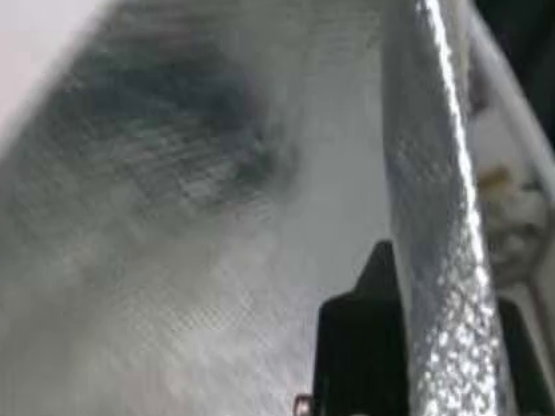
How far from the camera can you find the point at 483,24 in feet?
3.581

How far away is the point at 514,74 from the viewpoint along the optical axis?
42.79 inches

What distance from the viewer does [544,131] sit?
108.3cm

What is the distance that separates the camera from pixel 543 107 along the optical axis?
42.66 inches
